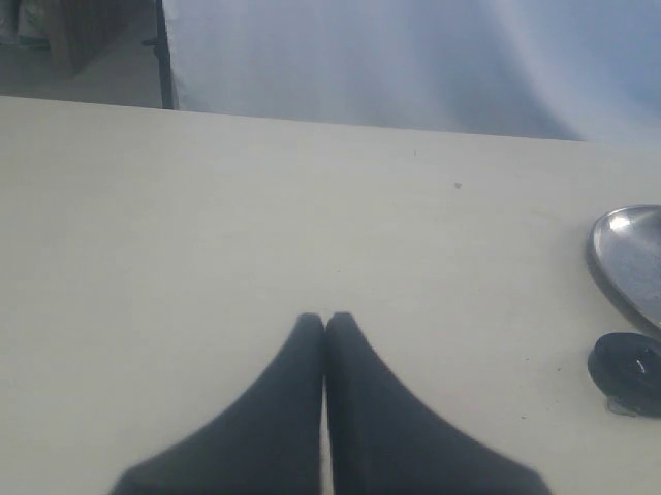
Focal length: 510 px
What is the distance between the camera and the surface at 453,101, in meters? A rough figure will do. ~0.86 meters.
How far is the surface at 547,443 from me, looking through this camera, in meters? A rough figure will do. ~0.31 meters.
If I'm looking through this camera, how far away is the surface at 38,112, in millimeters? ~612 millimeters.
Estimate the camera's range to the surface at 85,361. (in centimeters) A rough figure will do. ~33 centimeters.
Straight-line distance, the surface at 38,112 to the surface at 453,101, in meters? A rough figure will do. ~0.62 meters.
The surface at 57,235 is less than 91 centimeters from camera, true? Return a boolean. True
